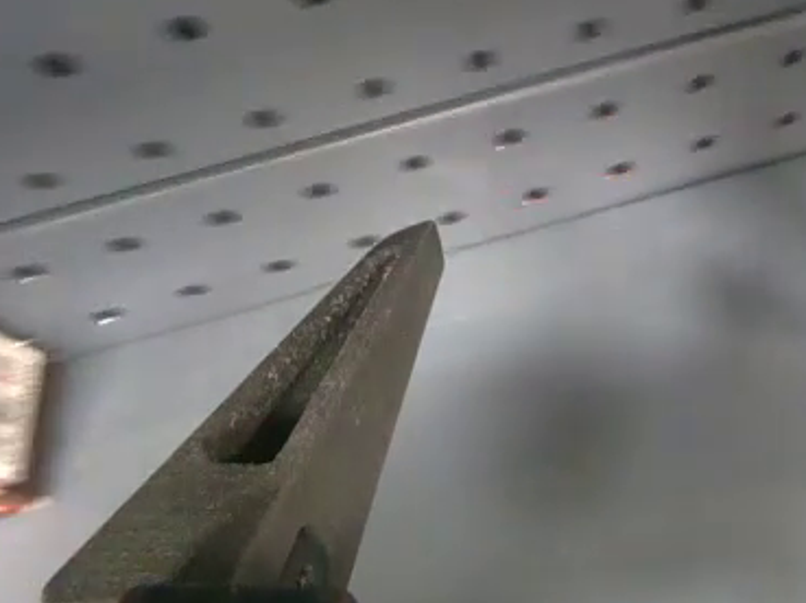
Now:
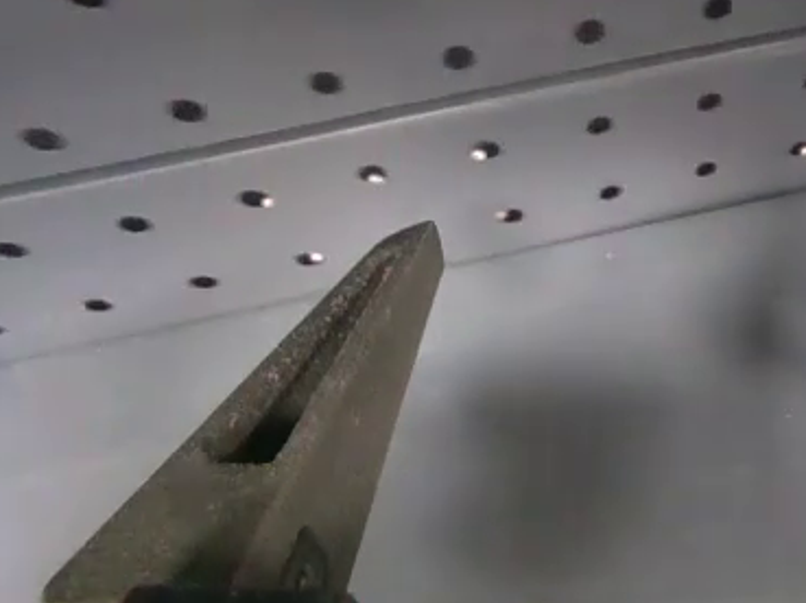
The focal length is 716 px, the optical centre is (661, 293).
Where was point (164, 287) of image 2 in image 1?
[244, 272]
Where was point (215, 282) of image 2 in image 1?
[289, 266]
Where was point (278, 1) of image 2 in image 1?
[333, 23]
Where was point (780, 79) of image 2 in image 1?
[762, 59]
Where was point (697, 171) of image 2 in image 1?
[696, 146]
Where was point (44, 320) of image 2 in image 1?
[148, 306]
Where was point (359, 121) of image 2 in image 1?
[402, 118]
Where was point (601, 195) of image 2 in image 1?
[611, 172]
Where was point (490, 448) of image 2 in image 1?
[526, 396]
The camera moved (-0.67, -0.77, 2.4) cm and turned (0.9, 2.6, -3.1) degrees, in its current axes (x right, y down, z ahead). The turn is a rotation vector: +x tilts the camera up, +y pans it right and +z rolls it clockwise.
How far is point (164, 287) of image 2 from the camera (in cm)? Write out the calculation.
Same point in image 1: (244, 272)
Lens distortion: small
Corrected for the turn = (244, 272) rotated by (-0.9, -2.6, 3.1) degrees = (201, 259)
Disparity in x = 201 − 164 = 37 px
Pixels from centre = 201 − 661 = -460 px
Depth = (focal length × move right − pixels from centre × move ahead) ÷ disparity = (716 × (-0.67) − (-460) × 2.4) ÷ 37 = (-479.72 − (-1104)) ÷ 37 = 624.28 ÷ 37 = 16.9 cm
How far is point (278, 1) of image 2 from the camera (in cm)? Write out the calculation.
Same point in image 1: (333, 23)
Lens distortion: small
Corrected for the turn = (333, 23) rotated by (-0.9, -2.6, 3.1) degrees = (310, 12)
Disparity in x = 310 − 278 = 32 px
Pixels from centre = 310 − 661 = -351 px
Depth = (focal length × move right − pixels from centre × move ahead) ÷ disparity = (716 × (-0.67) − (-351) × 2.4) ÷ 32 = (-479.72 − (-842.4)) ÷ 32 = 362.68 ÷ 32 = 11.3 cm
